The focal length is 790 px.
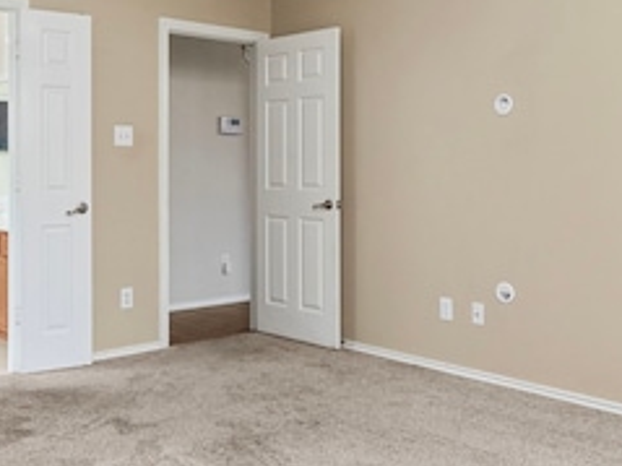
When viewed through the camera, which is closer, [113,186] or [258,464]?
[258,464]

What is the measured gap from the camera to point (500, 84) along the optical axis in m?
4.21

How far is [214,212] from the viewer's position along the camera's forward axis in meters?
6.73

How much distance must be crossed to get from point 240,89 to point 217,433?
3.97 m

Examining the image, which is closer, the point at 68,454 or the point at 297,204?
the point at 68,454

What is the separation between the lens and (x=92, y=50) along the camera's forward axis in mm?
4571

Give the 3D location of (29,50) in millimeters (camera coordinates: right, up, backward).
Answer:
(-1584, 1027, -4274)

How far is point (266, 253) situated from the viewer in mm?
5483

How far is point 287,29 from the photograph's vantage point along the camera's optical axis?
17.6 feet

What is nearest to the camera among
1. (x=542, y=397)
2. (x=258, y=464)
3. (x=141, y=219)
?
(x=258, y=464)

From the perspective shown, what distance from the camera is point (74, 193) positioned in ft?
14.8

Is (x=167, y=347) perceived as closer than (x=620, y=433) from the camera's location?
No

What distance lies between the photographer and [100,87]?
15.2 ft

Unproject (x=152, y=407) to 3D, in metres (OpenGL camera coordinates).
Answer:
(-0.77, -0.82, -3.79)

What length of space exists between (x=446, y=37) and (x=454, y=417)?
2095 mm

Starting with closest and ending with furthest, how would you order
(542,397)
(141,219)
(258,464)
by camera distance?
(258,464) < (542,397) < (141,219)

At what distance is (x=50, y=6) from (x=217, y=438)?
265 cm

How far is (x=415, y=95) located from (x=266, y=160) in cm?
124

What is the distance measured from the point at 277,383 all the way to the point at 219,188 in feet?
9.25

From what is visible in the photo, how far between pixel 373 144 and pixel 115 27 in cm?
175

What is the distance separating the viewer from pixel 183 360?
4.70 metres

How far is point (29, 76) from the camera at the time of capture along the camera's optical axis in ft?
14.0

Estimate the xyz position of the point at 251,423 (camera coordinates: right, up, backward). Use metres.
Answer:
(-0.28, -0.84, -3.59)
